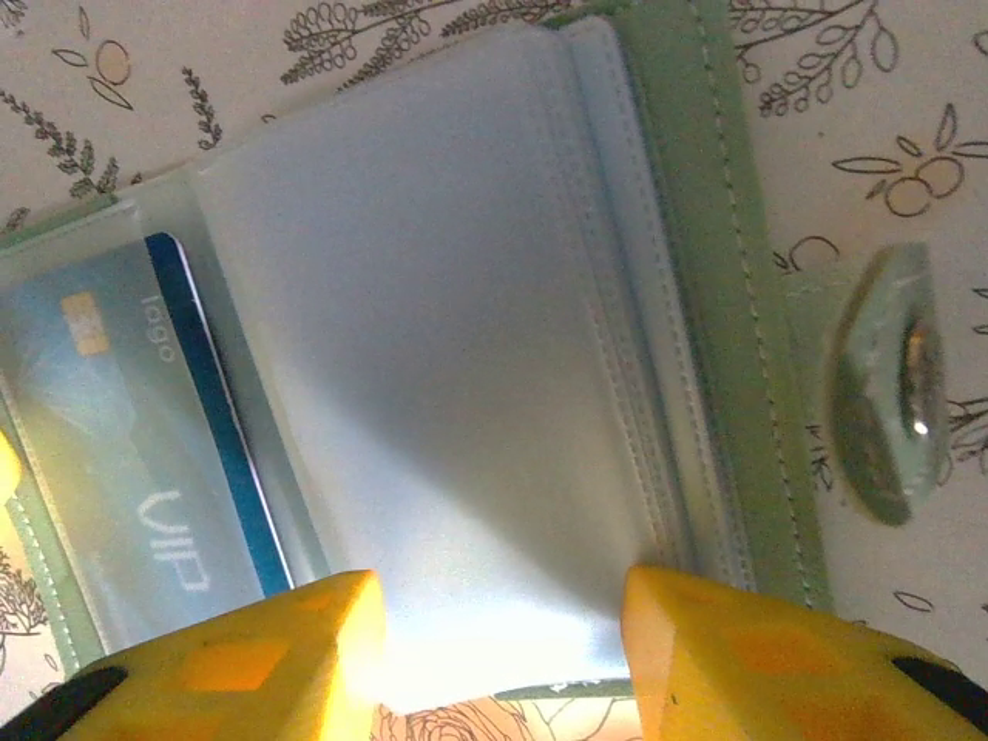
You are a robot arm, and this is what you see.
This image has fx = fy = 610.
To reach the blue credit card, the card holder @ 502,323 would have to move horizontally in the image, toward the left.
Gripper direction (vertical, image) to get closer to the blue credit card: up.
